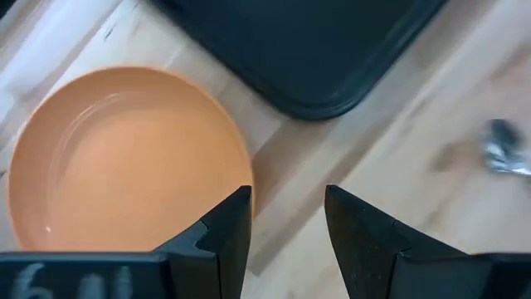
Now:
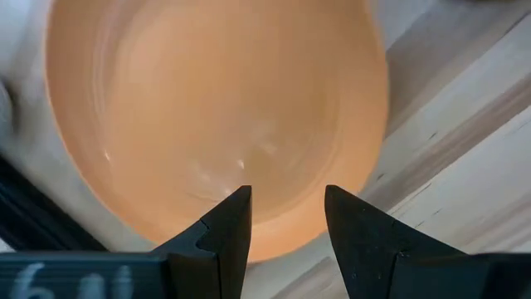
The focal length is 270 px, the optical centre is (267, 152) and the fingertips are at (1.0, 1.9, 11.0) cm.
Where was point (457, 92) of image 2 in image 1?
[301, 178]
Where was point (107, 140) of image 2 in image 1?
[52, 220]
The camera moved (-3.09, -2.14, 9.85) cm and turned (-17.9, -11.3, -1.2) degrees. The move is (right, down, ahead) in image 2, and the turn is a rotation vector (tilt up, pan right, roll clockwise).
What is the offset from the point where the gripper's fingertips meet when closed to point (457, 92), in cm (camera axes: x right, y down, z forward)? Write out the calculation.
Same point in image 1: (301, 178)
Lens distortion: small
Corrected for the turn = (301, 178) rotated by (17.9, 11.3, 1.2) degrees = (359, 93)
Disparity in x = 359 − 457 = -98 px
Pixels from centre = 359 − 267 = 92 px
Depth = (focal length × move right − pixels from centre × move ahead) ÷ disparity = (270 × (-3.09) − 92 × 9.85) ÷ (-98) = (-834.3 − 906.2) ÷ (-98) = -1740.5 ÷ (-98) = 17.8 cm
Right of the camera ≈ 12.7 cm
Down from the camera ≈ -4.0 cm
From the fingertips = (right, down, depth) − fingertips = (12.7, -4.0, 17.8) − (1.0, 1.9, 11.0) = (11.7, -5.9, 6.8) cm
Between the fingers? no
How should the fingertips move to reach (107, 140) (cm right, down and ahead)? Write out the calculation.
Same point in image 1: (52, 220)
Lens distortion: small, but the parallax is too slight for a reliable depth
Depth by eye ≈ 23.8 cm
Right of the camera ≈ -14.3 cm
Down from the camera ≈ -1.0 cm
From the fingertips = (right, down, depth) − fingertips = (-14.3, -1.0, 23.8) − (1.0, 1.9, 11.0) = (-15.3, -2.9, 12.8) cm
Between the fingers? no
